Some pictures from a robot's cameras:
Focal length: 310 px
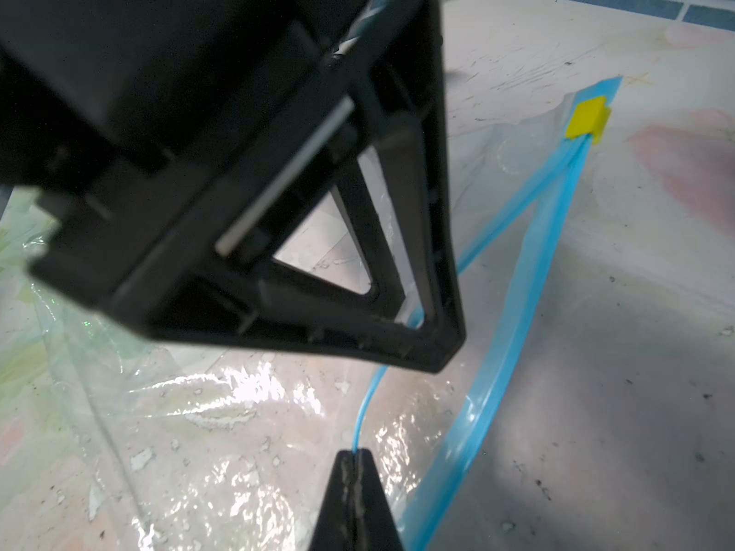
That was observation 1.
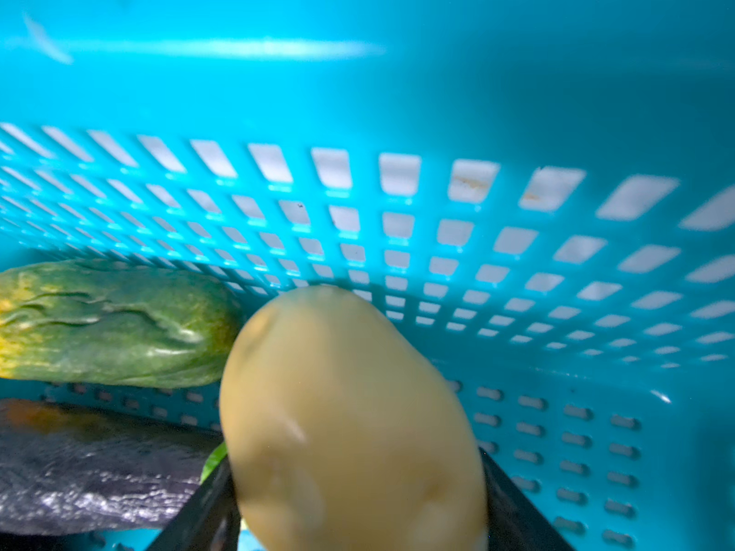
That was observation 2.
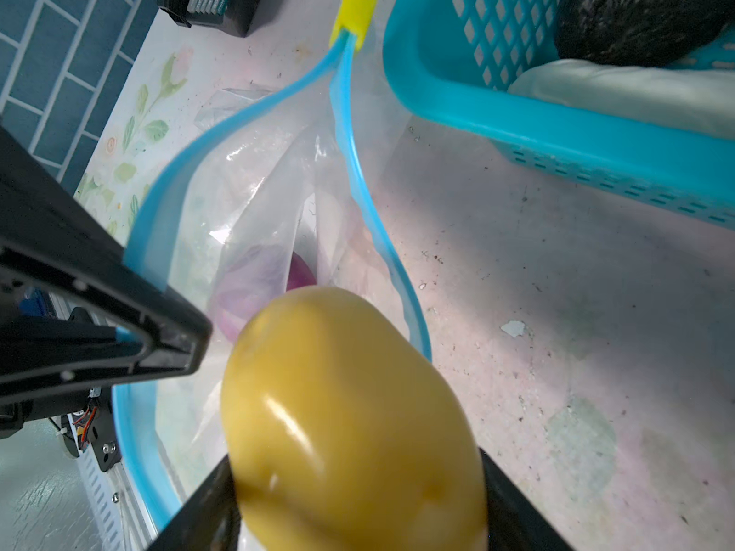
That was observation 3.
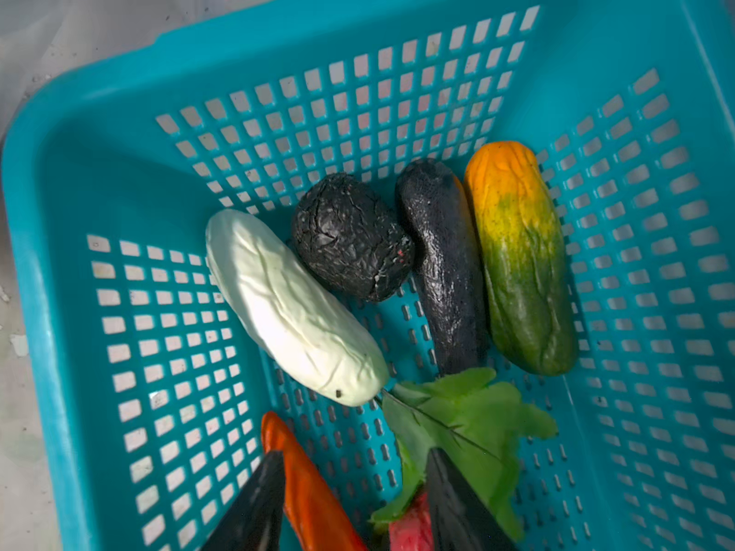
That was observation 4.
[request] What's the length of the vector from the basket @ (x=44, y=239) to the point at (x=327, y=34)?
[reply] That's roughly 12.3 cm.
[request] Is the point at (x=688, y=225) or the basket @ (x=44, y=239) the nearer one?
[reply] The nearer one is the basket @ (x=44, y=239).
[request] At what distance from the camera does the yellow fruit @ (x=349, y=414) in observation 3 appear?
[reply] The camera is 6.9 cm from the yellow fruit @ (x=349, y=414) in observation 3.
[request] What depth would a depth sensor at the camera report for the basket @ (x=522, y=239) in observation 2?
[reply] Roughly 6.3 cm from the viewpoint.
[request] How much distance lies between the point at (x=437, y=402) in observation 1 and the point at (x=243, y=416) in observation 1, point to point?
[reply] That's roughly 10.0 cm.
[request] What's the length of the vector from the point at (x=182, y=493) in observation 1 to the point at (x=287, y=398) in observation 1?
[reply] About 6.2 cm apart.
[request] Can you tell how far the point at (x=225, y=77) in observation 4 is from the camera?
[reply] Estimated at 12.0 cm.
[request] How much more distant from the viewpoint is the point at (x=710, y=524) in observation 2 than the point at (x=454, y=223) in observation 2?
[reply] My estimate is 3.7 cm.
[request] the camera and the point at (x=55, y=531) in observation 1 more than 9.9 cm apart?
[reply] Yep.
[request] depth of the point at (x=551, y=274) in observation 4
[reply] The camera is 16.8 cm from the point at (x=551, y=274) in observation 4.
